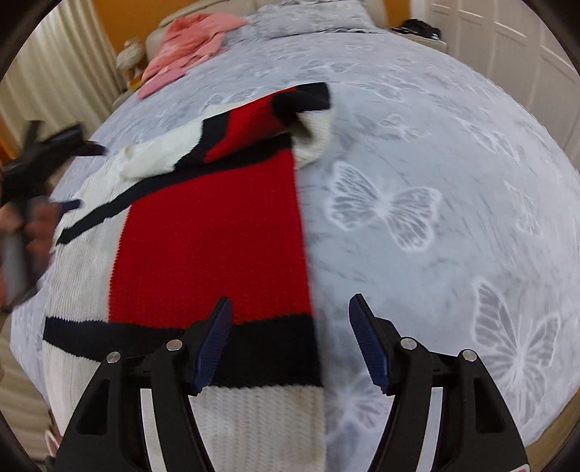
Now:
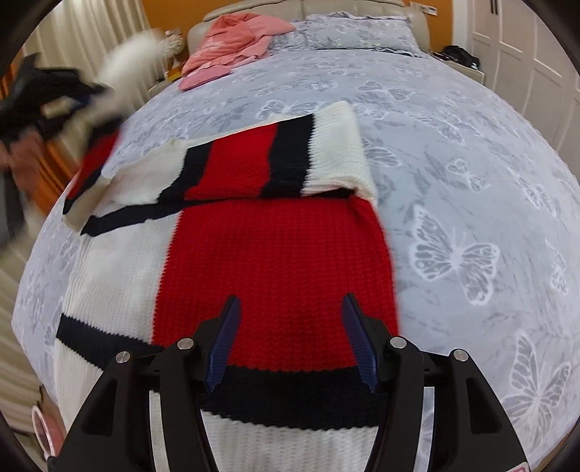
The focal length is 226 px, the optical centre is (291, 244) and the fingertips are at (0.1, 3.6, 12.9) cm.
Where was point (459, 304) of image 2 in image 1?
[388, 251]
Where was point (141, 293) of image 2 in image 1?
[102, 280]
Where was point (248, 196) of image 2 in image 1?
[182, 182]
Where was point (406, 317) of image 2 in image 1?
[320, 269]
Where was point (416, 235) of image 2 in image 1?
[334, 188]
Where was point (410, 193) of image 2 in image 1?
[331, 151]
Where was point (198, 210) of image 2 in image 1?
[144, 200]
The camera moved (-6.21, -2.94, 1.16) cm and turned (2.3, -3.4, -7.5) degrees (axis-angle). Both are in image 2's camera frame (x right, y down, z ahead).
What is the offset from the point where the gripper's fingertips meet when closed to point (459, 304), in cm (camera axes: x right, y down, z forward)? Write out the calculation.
Match in image 1: (388, 251)
Lens distortion: too large to triangulate
Depth ≈ 15.2 cm
Right of the camera ≈ 14.7 cm
Down from the camera ≈ 5.2 cm
From the fingertips = (right, down, depth) − fingertips = (14.7, 5.2, 15.2) − (0.1, 3.6, 12.9) = (14.6, 1.6, 2.3) cm
Between the fingers? no
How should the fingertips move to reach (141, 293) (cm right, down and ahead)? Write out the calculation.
Match in image 1: (102, 280)
Lens distortion: too large to triangulate
Depth ≈ 19.6 cm
Right of the camera ≈ -15.8 cm
Down from the camera ≈ 5.2 cm
From the fingertips = (right, down, depth) − fingertips = (-15.8, 5.2, 19.6) − (0.1, 3.6, 12.9) = (-15.9, 1.6, 6.7) cm
Between the fingers? no
